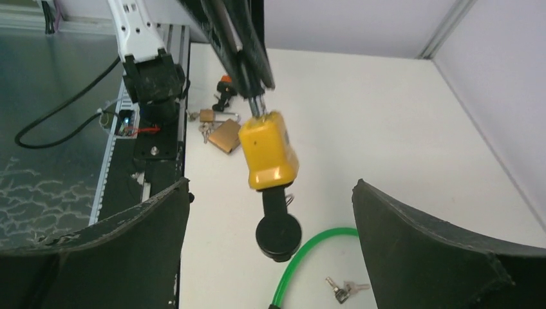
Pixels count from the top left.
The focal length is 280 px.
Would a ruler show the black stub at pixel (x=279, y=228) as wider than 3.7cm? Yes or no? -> no
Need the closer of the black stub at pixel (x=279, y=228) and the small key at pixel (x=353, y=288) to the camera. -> black stub
